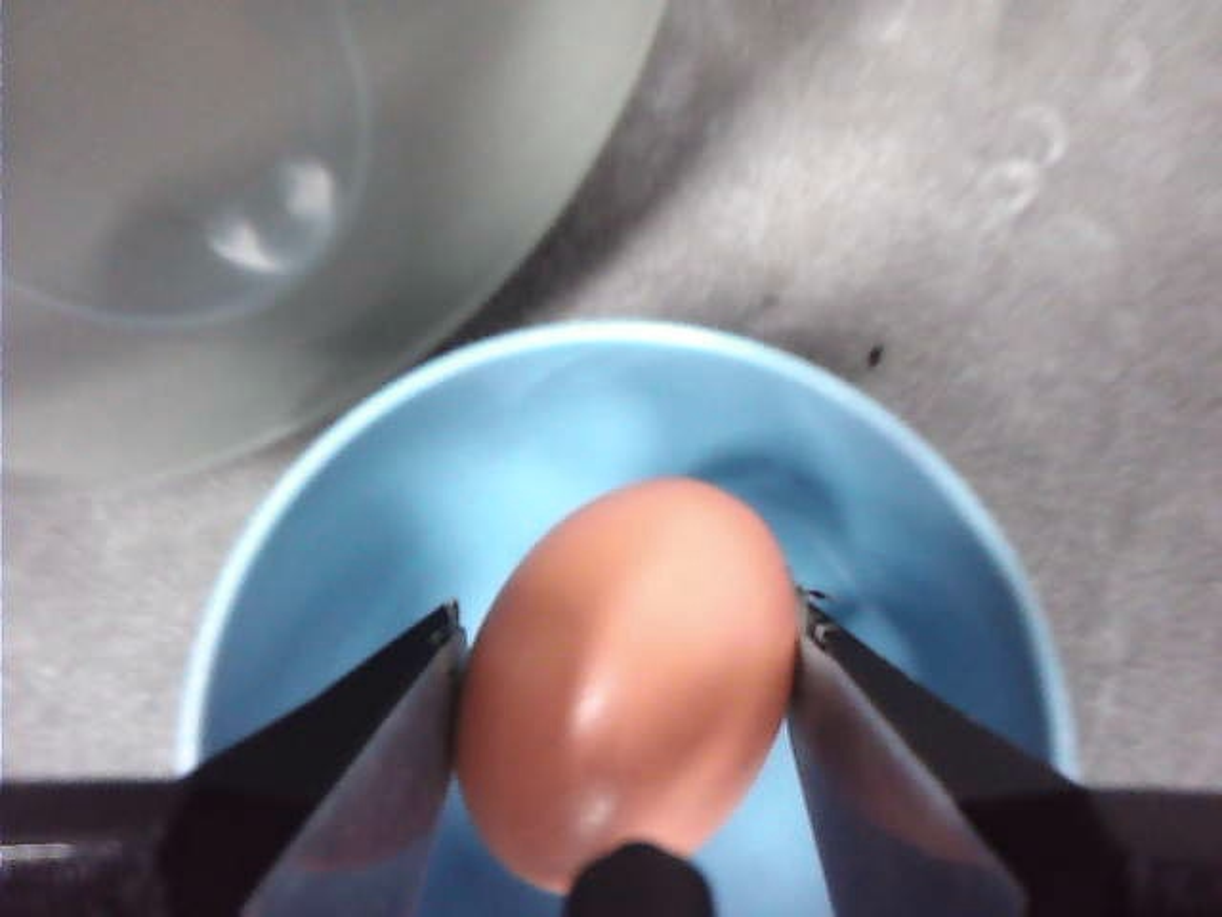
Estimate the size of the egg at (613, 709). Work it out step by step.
Physical span: about 5.6 cm
Endpoints: (529, 879), (723, 491)
Apparent span = sqrt((723 - 529)^2 + (879 - 491)^2) = 434 px
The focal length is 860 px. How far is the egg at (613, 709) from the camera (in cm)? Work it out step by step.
Depth = focal length * physical span / apparent span = 860 * 5.6 / 434 = 11.1 cm
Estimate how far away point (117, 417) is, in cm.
14.2
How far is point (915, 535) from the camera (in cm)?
13.0
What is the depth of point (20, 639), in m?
0.184
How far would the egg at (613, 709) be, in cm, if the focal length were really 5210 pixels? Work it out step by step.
Depth = focal length * physical span / apparent span = 5210 * 5.6 / 434 = 67.2 cm
